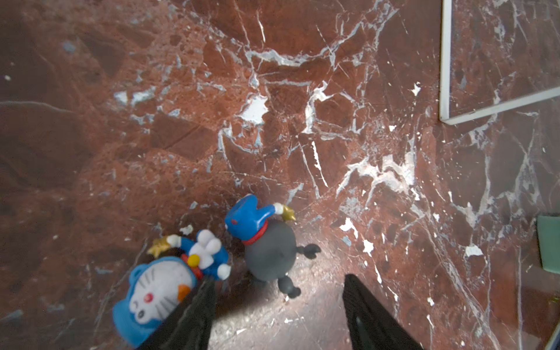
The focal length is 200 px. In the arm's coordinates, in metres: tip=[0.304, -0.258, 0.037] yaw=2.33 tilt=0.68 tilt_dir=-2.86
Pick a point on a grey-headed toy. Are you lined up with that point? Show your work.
Grey-headed toy: at (267, 255)
Going straight down, the gripper lands at: (275, 285)
Gap right in the image ~ -0.005 m
Gap up in the image ~ 0.014 m
Image right, in the arm's axes = (cos(yaw), sin(yaw)) = (cos(2.33), sin(2.33)) = (-0.688, 0.725)
Image up, in the arm's axes = (-sin(yaw), cos(yaw)) = (-0.725, -0.688)
Move = gap right * image right + gap up * image up = -0.005 * (-0.688, 0.725) + 0.014 * (-0.725, -0.688) = (-0.007, -0.013) m
Goal = tip + move = (0.304, -0.258) + (-0.007, -0.013) = (0.297, -0.271) m
Distance to move = sqrt((-0.007)**2 + (-0.013)**2) = 0.015 m
Lined up (within 0.02 m)? 0.015 < 0.02, so yes
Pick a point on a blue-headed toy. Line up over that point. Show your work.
Blue-headed toy: at (160, 291)
Going straight down, the gripper lands at: (275, 285)
Gap right in the image ~ -0.050 m
Gap up in the image ~ 0.004 m
Image right, in the arm's axes = (cos(yaw), sin(yaw)) = (cos(2.33), sin(2.33)) = (-0.688, 0.725)
Image up, in the arm's axes = (-sin(yaw), cos(yaw)) = (-0.725, -0.688)
Move = gap right * image right + gap up * image up = -0.050 * (-0.688, 0.725) + 0.004 * (-0.725, -0.688) = (0.032, -0.039) m
Goal = tip + move = (0.304, -0.258) + (0.032, -0.039) = (0.336, -0.297) m
Distance to move = sqrt(0.032**2 + (-0.039)**2) = 0.050 m
Lined up before moving (within 0.02 m)? 0.050 >= 0.02, so no
